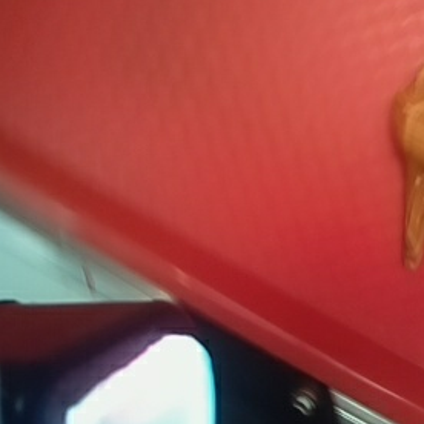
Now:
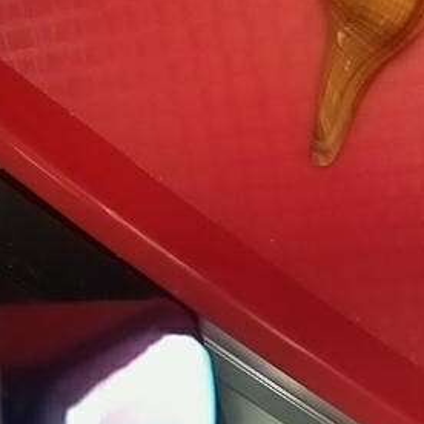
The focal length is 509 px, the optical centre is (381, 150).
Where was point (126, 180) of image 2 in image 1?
[271, 300]
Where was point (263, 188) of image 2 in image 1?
[371, 291]
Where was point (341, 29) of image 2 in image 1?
[419, 176]
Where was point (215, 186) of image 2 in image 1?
[335, 295]
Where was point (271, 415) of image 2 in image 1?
out of view
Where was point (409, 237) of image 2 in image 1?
out of view
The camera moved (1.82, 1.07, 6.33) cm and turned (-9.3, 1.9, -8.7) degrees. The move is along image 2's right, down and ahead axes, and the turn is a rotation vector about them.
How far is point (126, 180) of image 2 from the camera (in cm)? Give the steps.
Same point in image 1: (271, 300)
Lens distortion: small
Corrected for the turn = (271, 300) rotated by (9.3, -1.9, 8.7) degrees = (242, 196)
Disparity in x = 242 - 126 = 116 px
Pixels from centre = 242 - 381 = -139 px
Depth = (focal length · move right - pixels from centre · move ahead) / disparity = (509 · 1.82 - (-139) · 6.33) / 116 = (926.38 - (-879.87)) / 116 = 1806.25 / 116 = 15.6 cm
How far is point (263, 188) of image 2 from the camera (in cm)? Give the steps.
Same point in image 1: (371, 291)
Lens distortion: small
Corrected for the turn = (371, 291) rotated by (9.3, -1.9, 8.7) degrees = (340, 201)
Disparity in x = 340 - 263 = 77 px
Pixels from centre = 340 - 381 = -41 px
Depth = (focal length · move right - pixels from centre · move ahead) / disparity = (509 · 1.82 - (-41) · 6.33) / 77 = (926.38 - (-259.53)) / 77 = 1185.91 / 77 = 15.4 cm
